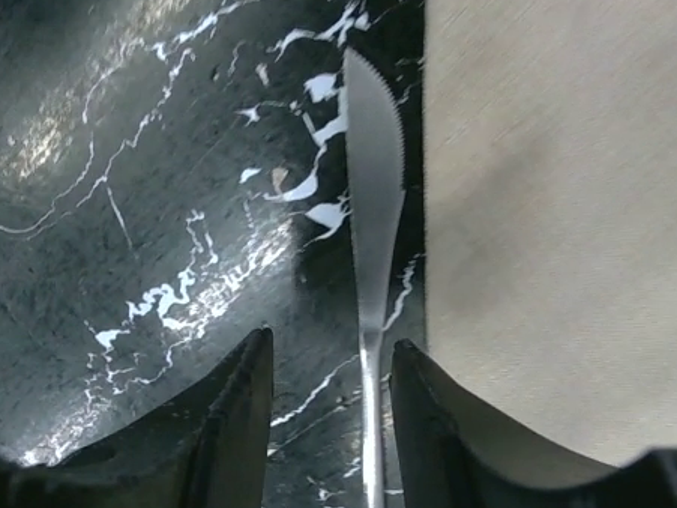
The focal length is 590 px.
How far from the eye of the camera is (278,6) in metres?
0.147

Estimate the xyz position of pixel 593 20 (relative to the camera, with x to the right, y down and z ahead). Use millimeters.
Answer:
(60, -55, 139)

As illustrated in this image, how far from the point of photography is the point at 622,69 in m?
0.142

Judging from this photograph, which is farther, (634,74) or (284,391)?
(284,391)

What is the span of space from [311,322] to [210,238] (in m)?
0.038

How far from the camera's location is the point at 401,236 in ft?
0.536

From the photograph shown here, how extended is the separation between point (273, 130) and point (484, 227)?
61 millimetres

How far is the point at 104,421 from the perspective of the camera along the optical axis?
0.195 meters

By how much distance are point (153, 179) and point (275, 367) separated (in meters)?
0.067

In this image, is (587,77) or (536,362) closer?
(587,77)

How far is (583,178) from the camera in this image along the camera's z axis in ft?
0.496

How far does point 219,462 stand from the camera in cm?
8.3

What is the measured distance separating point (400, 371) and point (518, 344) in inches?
2.09

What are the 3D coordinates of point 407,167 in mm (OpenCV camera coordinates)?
(18, -23, 157)

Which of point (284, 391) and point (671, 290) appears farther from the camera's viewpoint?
point (284, 391)

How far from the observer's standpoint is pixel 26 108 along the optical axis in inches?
6.35

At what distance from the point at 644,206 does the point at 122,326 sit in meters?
0.154

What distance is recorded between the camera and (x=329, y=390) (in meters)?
0.182

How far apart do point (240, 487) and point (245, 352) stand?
32 millimetres

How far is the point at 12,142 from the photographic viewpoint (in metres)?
0.165

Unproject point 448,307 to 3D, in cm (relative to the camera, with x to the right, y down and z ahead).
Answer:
(3.1, 1.5, 16.4)
